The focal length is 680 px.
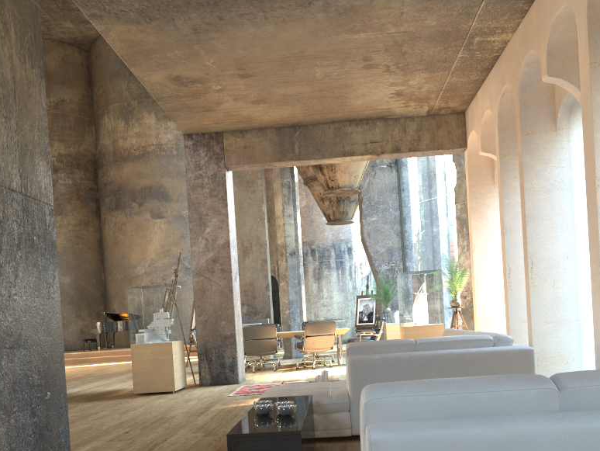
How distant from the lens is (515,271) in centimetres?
834

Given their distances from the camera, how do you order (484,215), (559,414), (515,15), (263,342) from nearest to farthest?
(559,414) < (515,15) < (484,215) < (263,342)

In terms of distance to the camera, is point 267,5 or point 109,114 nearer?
point 267,5

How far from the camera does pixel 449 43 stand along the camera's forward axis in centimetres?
791

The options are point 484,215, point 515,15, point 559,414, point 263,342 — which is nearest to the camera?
point 559,414

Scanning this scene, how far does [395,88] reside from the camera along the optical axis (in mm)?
9269

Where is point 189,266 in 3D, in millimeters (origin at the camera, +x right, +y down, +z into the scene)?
(-3927, 1465, 24297)

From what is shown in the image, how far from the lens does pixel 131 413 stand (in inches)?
289

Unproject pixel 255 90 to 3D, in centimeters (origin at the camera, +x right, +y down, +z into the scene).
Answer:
(-56, -168, 901)

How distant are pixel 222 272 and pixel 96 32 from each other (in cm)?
1797

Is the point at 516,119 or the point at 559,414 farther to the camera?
the point at 516,119

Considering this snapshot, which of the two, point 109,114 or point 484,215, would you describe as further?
point 109,114

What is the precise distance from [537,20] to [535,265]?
2.42 meters

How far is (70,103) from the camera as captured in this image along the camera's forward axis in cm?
2603

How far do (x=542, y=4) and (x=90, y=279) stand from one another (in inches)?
847

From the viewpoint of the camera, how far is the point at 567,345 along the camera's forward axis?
7.25m

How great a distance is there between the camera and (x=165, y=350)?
9406mm

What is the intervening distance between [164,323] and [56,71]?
9856mm

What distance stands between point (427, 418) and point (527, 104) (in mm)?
6485

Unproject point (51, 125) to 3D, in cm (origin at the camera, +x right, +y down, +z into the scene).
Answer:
(-895, -353, 2543)

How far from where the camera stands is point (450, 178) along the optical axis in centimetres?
3844

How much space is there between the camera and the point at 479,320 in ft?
33.4

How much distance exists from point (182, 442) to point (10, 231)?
100 inches
